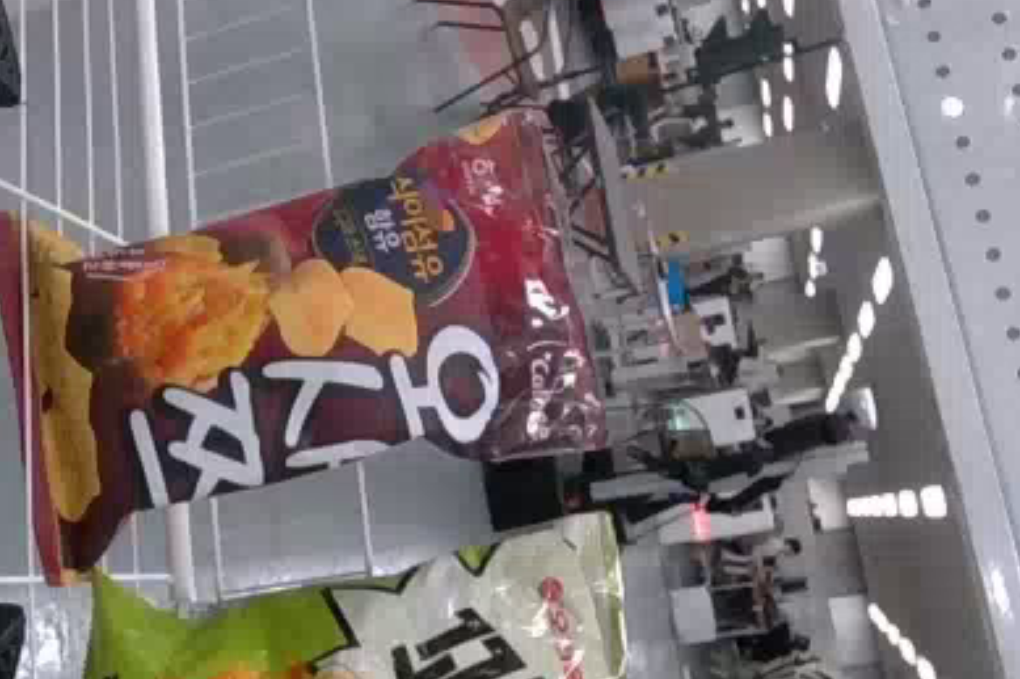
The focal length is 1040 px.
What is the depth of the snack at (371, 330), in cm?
43.2
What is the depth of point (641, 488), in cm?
439.1
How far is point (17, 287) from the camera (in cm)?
42.2
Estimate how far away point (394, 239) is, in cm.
42.6
